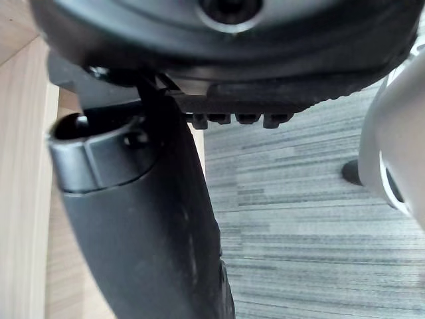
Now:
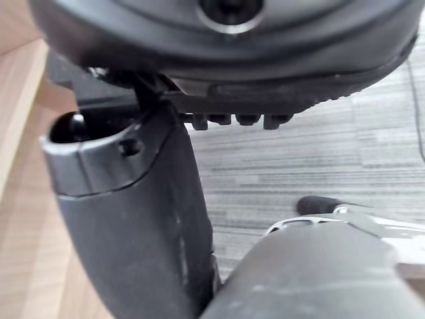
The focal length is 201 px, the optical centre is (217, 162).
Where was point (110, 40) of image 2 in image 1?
on the gripper
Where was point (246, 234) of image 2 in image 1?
[288, 208]
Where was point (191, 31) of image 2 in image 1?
on the gripper
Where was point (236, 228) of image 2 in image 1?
[277, 203]
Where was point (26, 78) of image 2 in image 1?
hidden
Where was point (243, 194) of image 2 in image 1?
[279, 168]
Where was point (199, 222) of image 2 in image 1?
on the gripper
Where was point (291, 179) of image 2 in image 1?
[331, 145]
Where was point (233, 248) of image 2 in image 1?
[276, 224]
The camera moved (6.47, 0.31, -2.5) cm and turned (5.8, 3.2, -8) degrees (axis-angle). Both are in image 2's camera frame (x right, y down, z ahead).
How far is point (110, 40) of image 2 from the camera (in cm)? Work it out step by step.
Match in image 1: it moves with the camera, so can't triangulate
Depth ≈ 4.0 cm
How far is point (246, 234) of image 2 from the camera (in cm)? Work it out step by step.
Match in image 1: (288, 208)
Lens distortion: small
Without the rotation = (288, 208) rotated by (-5.8, -3.2, 8) degrees = (269, 238)
Parallax in x = 269 - 246 = 23 px
Pixels from centre = 269 - 217 = 52 px
Depth = (focal length * move right - pixels from centre * move ahead) / parallax = (201 * 6.47 - 52 * (-2.5)) / 23 = (1300.47 - (-130)) / 23 = 1430.47 / 23 = 62.2 cm
